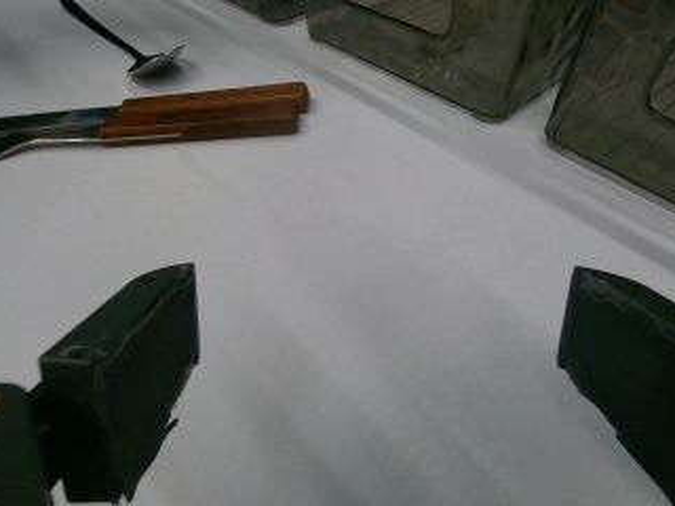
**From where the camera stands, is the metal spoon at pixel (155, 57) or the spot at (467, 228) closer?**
The spot at (467, 228)

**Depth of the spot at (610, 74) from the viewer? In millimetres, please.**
~174 millimetres

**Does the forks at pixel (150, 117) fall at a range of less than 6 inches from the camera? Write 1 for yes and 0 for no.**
0

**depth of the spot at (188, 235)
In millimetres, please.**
~184 millimetres

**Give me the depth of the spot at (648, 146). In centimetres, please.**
~17.6 centimetres

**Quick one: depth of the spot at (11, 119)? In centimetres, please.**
~24.2 centimetres

